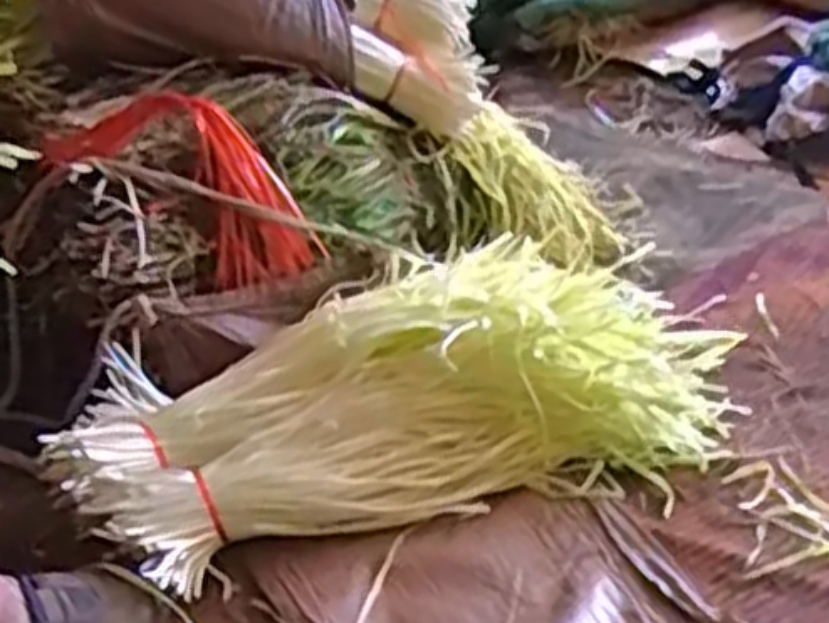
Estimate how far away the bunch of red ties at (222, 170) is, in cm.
119.9
